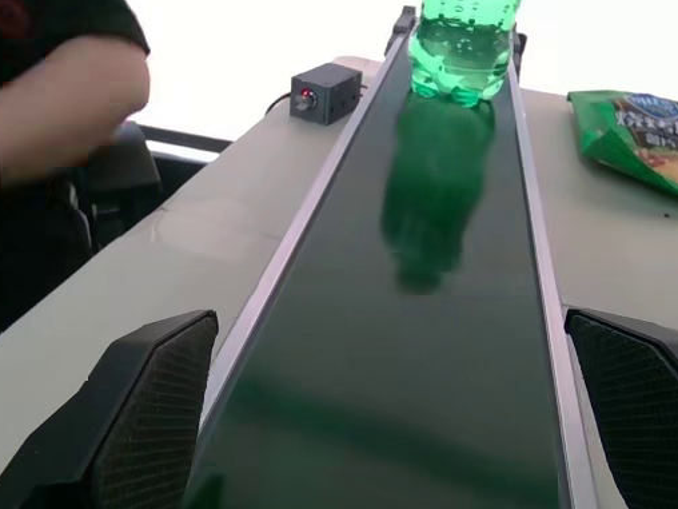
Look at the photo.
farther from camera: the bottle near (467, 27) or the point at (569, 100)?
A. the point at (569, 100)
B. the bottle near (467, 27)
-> A. the point at (569, 100)
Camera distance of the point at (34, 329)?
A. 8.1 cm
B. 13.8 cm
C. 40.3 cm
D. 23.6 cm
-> D. 23.6 cm
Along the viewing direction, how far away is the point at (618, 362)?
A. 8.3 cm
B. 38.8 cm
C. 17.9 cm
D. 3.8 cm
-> A. 8.3 cm
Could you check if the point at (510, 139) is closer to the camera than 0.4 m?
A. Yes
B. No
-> A. Yes
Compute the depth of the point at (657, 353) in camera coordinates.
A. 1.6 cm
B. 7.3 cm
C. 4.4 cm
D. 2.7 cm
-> B. 7.3 cm
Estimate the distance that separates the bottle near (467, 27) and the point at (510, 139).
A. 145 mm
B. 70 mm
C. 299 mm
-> B. 70 mm
